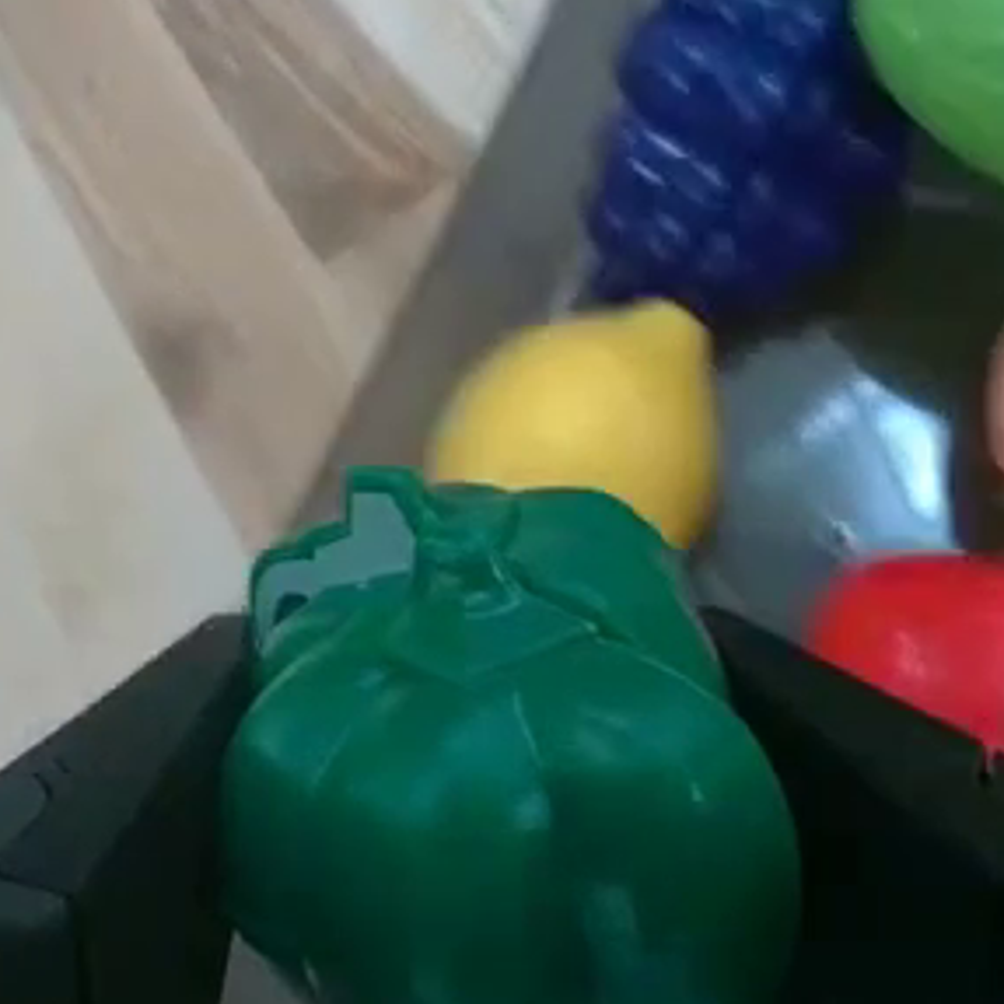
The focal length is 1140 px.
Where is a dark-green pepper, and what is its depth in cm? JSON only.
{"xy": [512, 837], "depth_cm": 7.2}
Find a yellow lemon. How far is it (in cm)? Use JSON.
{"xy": [582, 411], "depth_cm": 16.9}
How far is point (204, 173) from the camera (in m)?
0.252
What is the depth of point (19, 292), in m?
0.261
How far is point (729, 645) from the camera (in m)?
0.095
